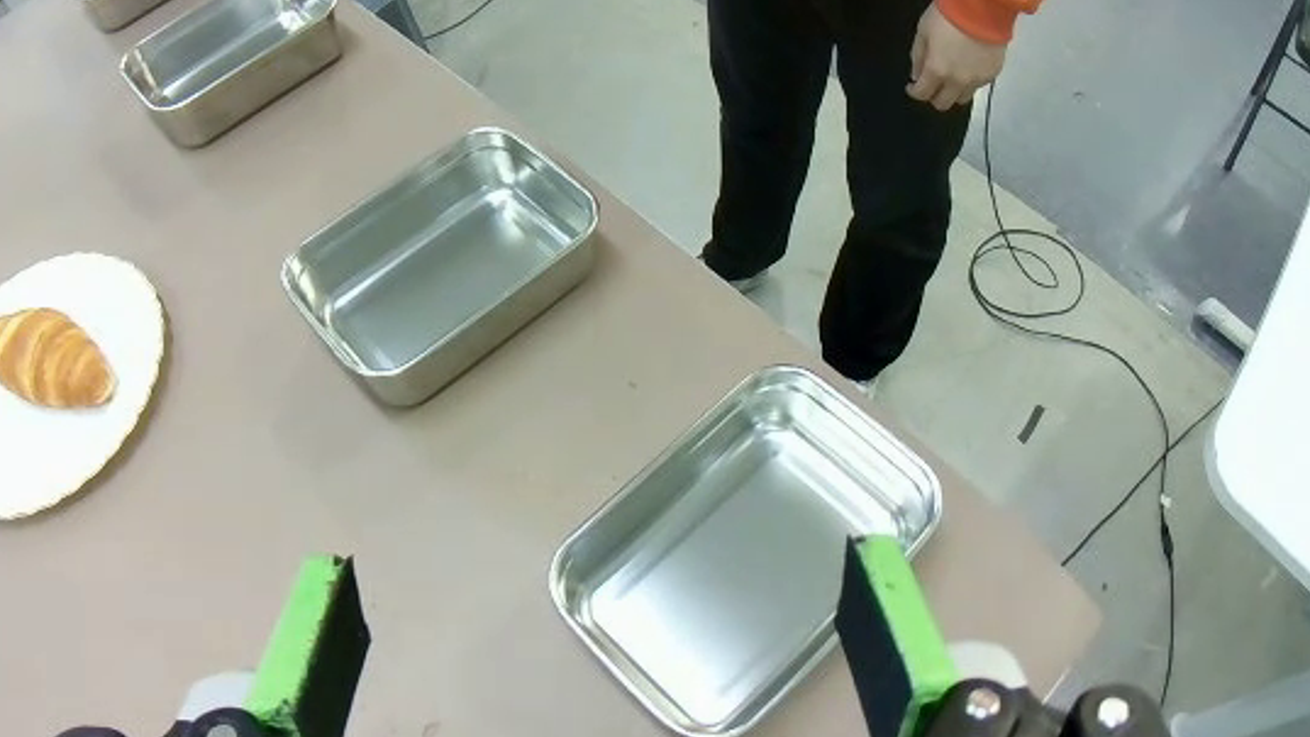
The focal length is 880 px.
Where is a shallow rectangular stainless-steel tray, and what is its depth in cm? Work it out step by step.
Pixel: (696, 586)
Edges: (618, 676), (871, 422)
Apparent span = sqrt((871 - 618)**2 + (676 - 422)**2) = 359 px
True span ~ 18.4 cm
Distance = focal length * true span / apparent span = 880 * 18.4 / 359 = 45.1 cm
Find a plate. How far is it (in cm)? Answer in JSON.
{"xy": [3, 455], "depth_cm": 53.4}
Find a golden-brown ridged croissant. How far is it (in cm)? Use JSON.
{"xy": [30, 350], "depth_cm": 54.7}
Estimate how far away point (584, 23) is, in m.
2.059
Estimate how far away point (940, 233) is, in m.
1.125
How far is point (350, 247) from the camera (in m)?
0.570
